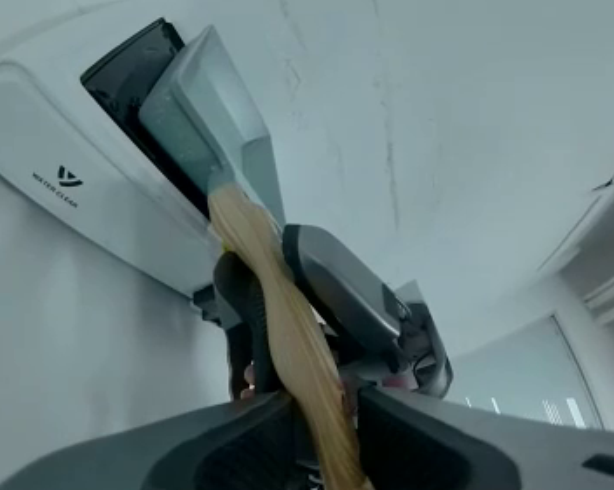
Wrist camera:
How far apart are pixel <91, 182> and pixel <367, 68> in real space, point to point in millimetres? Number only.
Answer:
385
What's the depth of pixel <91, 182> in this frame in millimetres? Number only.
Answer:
122
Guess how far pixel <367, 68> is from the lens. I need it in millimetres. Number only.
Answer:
353
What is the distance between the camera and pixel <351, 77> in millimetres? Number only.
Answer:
360
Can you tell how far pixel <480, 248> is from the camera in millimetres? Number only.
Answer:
936
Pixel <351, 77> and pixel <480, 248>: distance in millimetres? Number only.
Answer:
892
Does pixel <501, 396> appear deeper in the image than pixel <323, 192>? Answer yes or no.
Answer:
yes
